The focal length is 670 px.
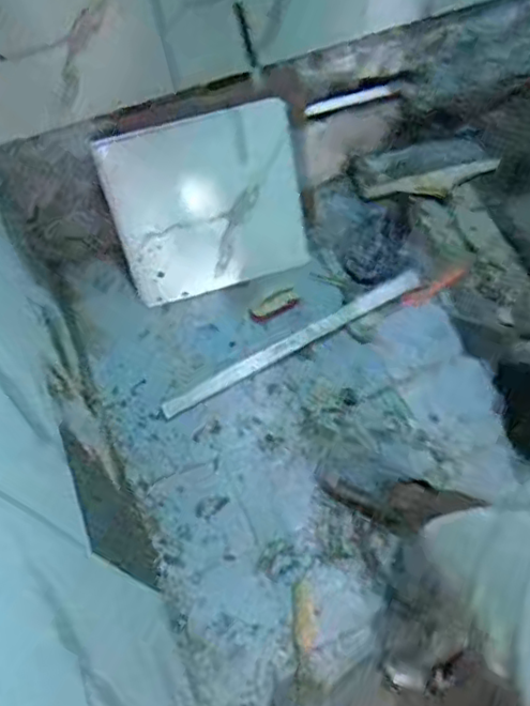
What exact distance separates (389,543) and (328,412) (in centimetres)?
29.4

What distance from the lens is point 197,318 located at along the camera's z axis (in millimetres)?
1580

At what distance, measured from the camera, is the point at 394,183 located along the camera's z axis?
1.67 m

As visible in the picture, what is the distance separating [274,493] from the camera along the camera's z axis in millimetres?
1373

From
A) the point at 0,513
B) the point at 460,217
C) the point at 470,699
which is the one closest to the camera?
the point at 0,513

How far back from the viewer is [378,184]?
166.3cm

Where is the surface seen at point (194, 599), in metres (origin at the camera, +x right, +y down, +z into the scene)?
(-0.128, 0.444, 1.257)

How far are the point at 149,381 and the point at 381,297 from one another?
0.56m

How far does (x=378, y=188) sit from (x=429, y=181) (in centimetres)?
16.8

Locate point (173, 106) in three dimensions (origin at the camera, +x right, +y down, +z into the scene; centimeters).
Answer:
(-18.7, -50.8, 135.5)

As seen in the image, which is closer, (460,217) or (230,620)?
(230,620)

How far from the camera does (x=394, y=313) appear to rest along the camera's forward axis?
1.53m

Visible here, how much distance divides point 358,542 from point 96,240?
83.1cm

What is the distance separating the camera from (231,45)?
1.26 m

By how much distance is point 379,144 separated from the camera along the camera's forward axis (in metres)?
1.70

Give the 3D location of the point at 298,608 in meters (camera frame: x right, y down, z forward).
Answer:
(0.061, 0.460, 1.256)

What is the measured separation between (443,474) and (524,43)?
975 mm

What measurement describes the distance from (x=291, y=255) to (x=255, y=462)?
51.2 centimetres

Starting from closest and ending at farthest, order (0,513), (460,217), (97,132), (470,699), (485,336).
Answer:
(0,513), (470,699), (97,132), (485,336), (460,217)

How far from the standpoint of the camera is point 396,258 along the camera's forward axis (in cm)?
160.5

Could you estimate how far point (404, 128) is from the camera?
1659 mm

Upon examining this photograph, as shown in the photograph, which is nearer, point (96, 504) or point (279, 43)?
point (96, 504)

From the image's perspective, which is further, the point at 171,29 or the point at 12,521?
the point at 171,29
